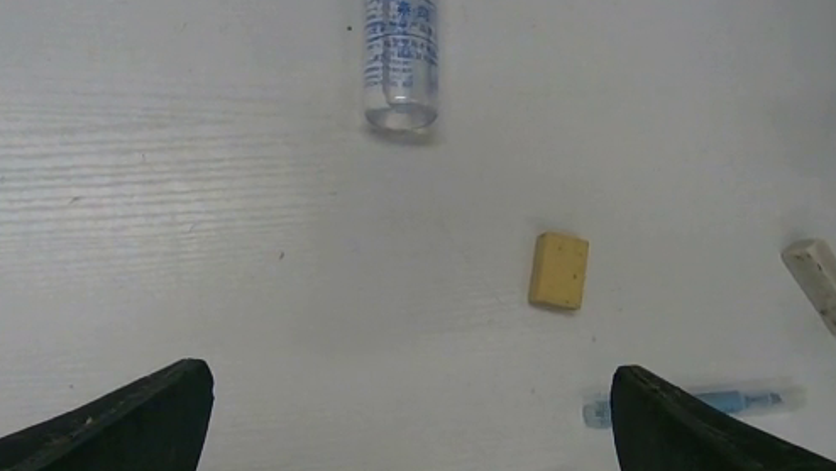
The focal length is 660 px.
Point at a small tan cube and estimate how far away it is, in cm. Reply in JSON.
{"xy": [561, 263], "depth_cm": 30.2}
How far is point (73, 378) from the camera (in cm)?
25.3
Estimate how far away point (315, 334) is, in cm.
27.9
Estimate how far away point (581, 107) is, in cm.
32.4
